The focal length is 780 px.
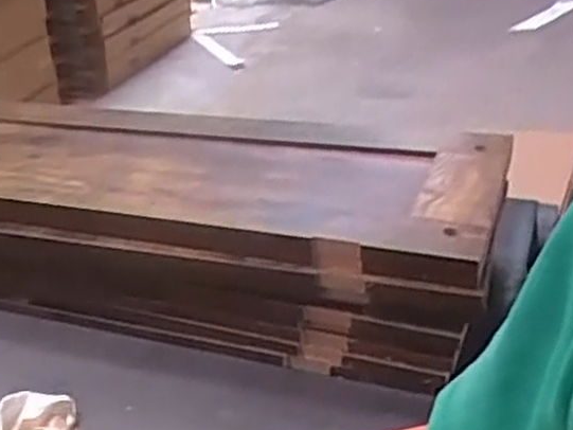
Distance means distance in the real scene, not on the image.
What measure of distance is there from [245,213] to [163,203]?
0.091m

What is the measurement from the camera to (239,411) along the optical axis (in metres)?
0.728

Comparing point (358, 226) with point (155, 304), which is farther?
point (155, 304)

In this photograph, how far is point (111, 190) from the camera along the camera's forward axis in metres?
0.841

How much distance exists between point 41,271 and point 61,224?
75 millimetres

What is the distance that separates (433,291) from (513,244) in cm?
29.8

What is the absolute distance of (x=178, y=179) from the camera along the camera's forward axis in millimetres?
852

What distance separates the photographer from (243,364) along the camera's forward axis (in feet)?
2.631

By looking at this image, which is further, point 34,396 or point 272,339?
point 272,339

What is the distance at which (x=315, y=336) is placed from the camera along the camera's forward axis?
0.779 metres

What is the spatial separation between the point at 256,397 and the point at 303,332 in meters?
0.084

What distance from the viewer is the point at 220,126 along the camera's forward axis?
96.9 cm

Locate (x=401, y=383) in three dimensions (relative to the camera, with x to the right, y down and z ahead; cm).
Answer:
(10.9, 16.2, 75.5)

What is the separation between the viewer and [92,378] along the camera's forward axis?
769mm

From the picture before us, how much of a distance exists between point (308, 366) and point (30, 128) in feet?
1.682

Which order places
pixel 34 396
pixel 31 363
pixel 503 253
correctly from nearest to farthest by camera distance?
pixel 34 396 < pixel 31 363 < pixel 503 253

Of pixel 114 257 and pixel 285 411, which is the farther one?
pixel 114 257

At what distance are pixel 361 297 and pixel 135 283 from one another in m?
0.243

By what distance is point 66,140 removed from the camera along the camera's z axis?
977 millimetres

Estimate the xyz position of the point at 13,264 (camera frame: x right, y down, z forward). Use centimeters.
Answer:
(-31.5, 5.6, 86.2)

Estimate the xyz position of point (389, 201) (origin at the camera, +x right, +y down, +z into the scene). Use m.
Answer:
(0.097, -0.012, 0.779)

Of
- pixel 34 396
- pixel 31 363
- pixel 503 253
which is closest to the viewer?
pixel 34 396

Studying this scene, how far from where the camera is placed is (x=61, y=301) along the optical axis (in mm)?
862
